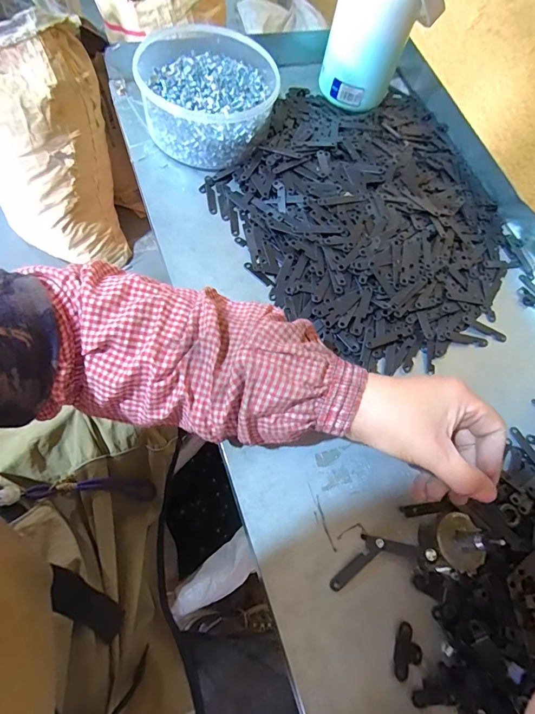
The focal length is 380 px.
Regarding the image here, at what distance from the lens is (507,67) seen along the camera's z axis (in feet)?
3.742

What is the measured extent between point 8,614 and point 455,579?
0.991ft

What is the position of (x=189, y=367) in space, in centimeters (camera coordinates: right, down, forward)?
(-5.5, 0.7, 26.9)

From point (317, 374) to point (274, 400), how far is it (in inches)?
1.36

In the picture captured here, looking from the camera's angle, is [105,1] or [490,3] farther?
[490,3]

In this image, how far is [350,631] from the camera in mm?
274

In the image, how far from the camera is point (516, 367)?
15.17 inches

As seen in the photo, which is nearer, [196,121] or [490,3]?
[196,121]

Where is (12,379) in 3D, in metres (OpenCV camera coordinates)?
(-0.152, 0.013, 0.228)

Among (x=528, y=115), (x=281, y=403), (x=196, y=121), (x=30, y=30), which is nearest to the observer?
(x=281, y=403)

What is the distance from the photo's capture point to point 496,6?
44.39 inches

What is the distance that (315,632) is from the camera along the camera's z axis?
0.891ft

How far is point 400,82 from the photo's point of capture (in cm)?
54.9

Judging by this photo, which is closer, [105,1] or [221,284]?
[221,284]

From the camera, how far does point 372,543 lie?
0.982 feet

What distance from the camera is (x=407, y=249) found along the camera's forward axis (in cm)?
38.5

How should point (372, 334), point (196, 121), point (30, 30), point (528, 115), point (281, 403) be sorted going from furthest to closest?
point (528, 115) → point (30, 30) → point (196, 121) → point (372, 334) → point (281, 403)

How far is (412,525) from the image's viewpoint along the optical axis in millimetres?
311

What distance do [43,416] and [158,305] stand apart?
0.384 feet

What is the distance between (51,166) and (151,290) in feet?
3.220

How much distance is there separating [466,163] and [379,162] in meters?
0.132

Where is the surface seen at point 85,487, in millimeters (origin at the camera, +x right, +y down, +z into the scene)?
(-203, 145, 427)

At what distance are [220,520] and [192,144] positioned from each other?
1.981 ft
